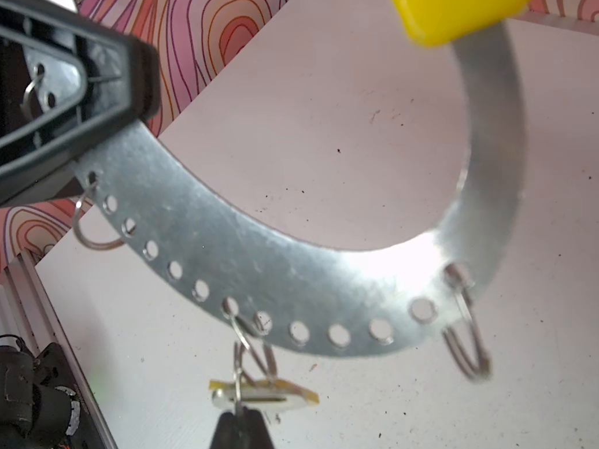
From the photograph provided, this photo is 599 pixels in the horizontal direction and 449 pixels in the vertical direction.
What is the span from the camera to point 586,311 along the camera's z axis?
0.383m

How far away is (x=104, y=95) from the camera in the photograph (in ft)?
0.266

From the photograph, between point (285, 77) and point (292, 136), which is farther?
point (285, 77)

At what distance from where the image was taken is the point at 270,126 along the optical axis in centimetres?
59.3

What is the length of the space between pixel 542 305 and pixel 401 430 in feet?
0.540

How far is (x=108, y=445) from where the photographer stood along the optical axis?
0.422 metres

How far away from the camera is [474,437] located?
1.173 feet

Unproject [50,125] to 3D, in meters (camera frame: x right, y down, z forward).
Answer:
(-0.061, -0.023, 0.086)

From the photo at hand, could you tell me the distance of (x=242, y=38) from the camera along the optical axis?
75.5cm

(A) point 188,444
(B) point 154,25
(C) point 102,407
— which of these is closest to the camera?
(A) point 188,444

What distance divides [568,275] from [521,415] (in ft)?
0.416

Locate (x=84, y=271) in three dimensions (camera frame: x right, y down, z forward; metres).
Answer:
(-0.332, 0.068, 0.553)

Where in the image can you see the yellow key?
(263, 394)

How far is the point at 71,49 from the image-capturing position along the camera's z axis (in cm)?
8.1

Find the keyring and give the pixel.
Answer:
(242, 255)

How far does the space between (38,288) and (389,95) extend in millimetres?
595

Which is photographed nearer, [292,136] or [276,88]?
[292,136]

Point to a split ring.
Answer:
[252,345]

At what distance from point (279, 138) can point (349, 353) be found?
51.2cm

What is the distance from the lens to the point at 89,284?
540mm
